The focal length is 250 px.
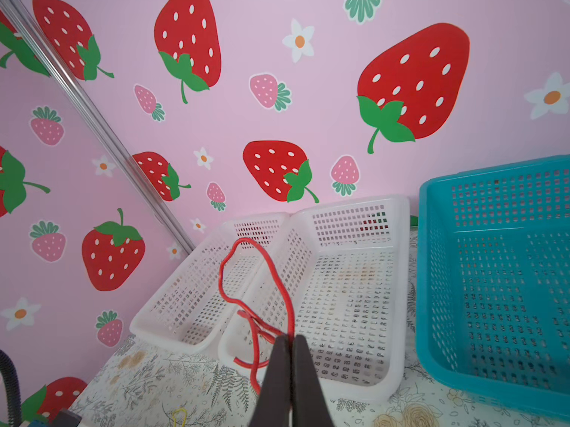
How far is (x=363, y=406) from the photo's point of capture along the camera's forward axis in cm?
33.6

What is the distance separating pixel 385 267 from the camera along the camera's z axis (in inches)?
19.20

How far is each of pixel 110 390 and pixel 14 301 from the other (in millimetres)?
288

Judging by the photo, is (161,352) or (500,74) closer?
(500,74)

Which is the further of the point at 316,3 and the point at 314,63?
the point at 314,63

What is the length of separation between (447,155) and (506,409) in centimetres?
36.8

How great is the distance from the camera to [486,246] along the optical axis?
42.7cm

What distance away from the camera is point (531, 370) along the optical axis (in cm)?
28.5

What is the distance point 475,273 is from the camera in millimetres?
401

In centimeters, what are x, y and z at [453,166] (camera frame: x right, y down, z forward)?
(32.6, -8.7, 47.3)

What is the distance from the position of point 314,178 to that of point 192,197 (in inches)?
16.80

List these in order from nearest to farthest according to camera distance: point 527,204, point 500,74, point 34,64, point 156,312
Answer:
point 500,74 → point 527,204 → point 156,312 → point 34,64

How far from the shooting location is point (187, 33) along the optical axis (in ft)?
1.745

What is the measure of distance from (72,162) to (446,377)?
919 mm

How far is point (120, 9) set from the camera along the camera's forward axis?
556 millimetres

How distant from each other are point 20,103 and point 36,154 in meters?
0.119

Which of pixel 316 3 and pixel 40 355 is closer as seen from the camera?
pixel 316 3

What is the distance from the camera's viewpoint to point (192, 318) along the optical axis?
62.8 cm

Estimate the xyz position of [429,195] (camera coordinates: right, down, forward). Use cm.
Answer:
(26.6, -3.1, 45.3)

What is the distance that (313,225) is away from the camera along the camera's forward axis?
0.597 m

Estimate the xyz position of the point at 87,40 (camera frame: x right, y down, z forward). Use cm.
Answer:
(-49.2, -40.6, 63.2)

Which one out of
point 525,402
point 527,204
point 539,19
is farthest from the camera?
point 527,204

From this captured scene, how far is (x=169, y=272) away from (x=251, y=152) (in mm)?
537
